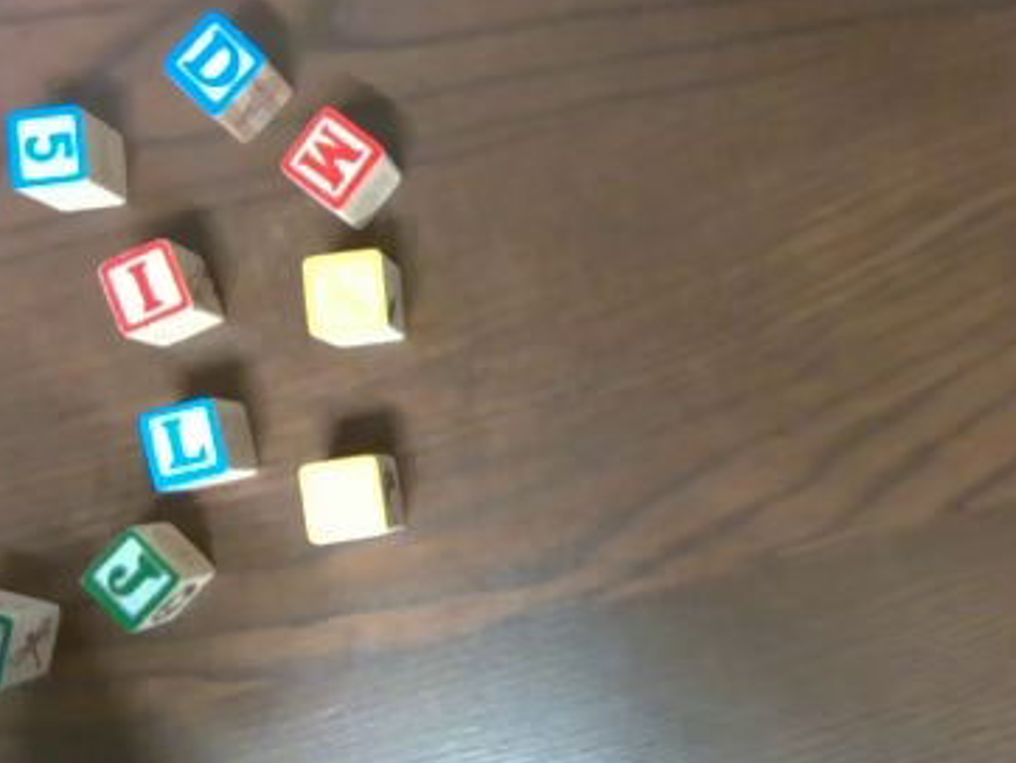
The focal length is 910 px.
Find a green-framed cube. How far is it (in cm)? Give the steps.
Pixel: (144, 579)
Edges: (112, 613), (185, 539)
Apparent size = sqrt((185 - 112)^2 + (613 - 539)^2) = 104 px
True size ≈ 3.8 cm
Depth = focal length * true size / apparent size = 910 * 3.8 / 104 = 33.2 cm
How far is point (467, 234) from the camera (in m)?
0.37
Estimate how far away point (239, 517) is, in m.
0.38
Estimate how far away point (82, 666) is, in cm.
38.3
